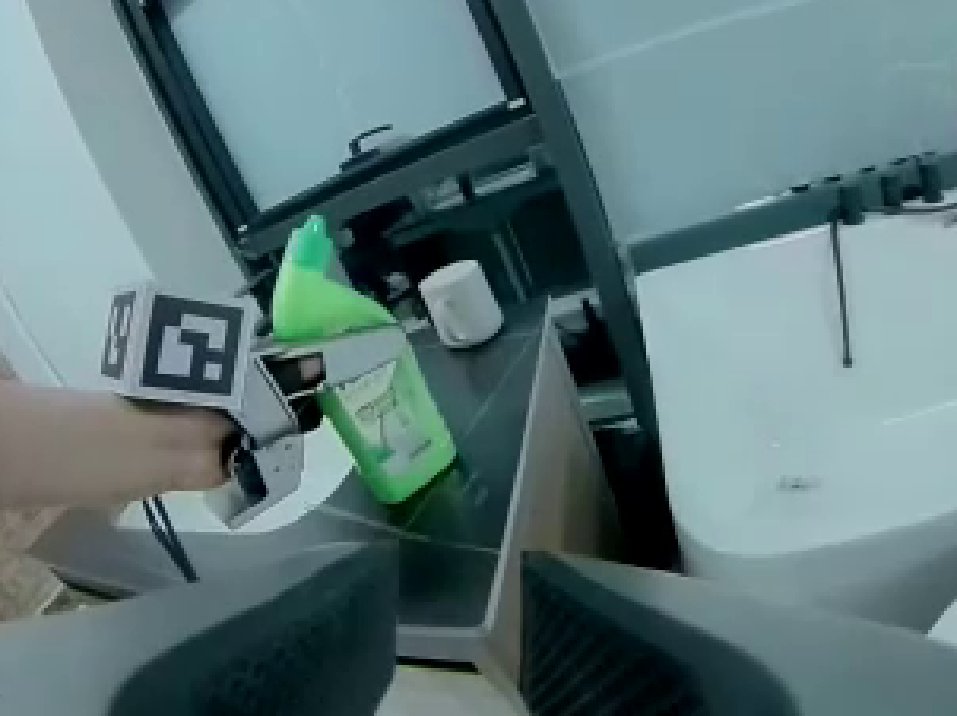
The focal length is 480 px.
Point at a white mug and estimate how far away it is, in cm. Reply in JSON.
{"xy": [464, 315], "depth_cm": 58.4}
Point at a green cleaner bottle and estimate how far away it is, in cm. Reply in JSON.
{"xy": [388, 422], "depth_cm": 37.4}
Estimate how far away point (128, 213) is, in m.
1.009
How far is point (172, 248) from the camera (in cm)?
111.0
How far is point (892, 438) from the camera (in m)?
0.821
